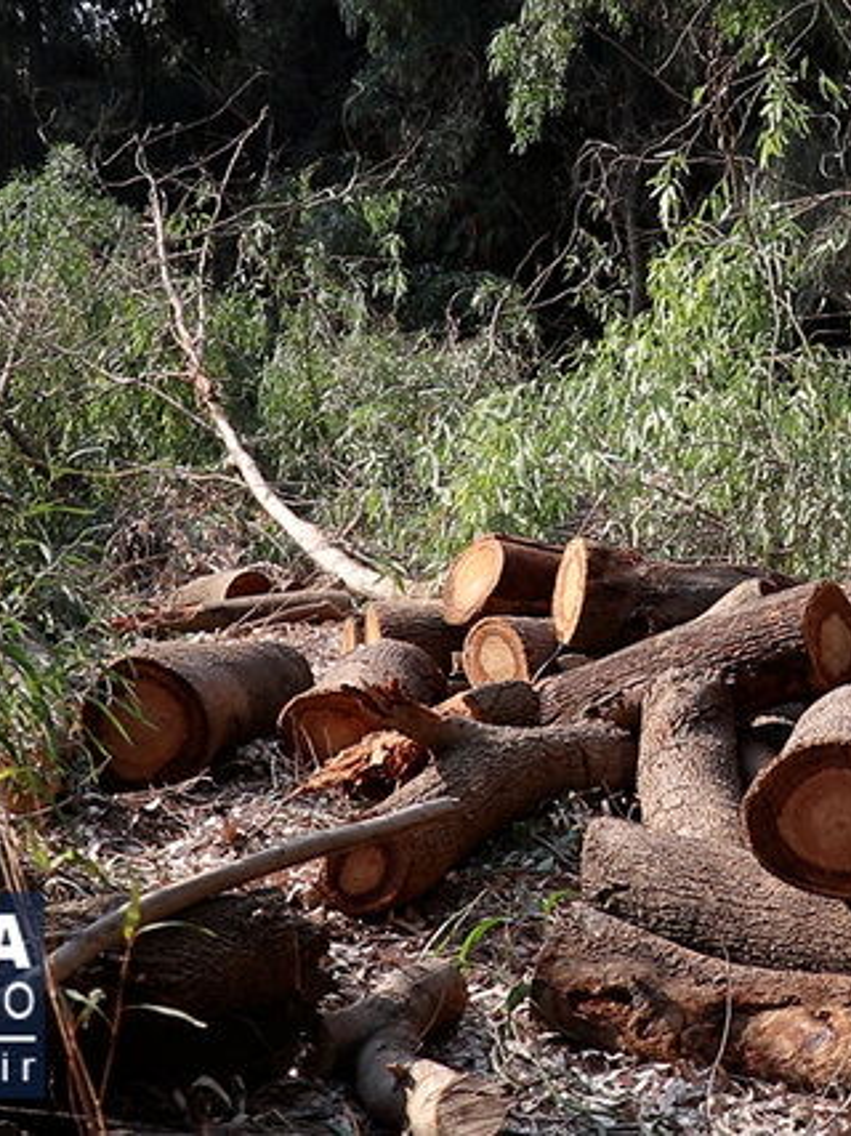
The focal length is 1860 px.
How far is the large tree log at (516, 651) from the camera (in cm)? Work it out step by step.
Edges: (461, 651), (559, 651)
Actual span ≈ 29.5 cm
Span in the image = 559 − 461 = 98 px
Depth = focal length × actual span / span in the image = 1860 × 29.5 / 98 = 559.9 cm
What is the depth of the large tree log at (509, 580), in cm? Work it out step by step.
Edges: (443, 579), (556, 579)
Actual span ≈ 34.9 cm
Span in the image = 556 − 443 = 113 px
Depth = focal length × actual span / span in the image = 1860 × 34.9 / 113 = 574.5 cm
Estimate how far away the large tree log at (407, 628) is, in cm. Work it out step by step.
Edges: (357, 615), (462, 643)
Actual span ≈ 34.2 cm
Span in the image = √((462 − 357)² + (643 − 615)²) = 109 px
Depth = focal length × actual span / span in the image = 1860 × 34.2 / 109 = 583.6 cm
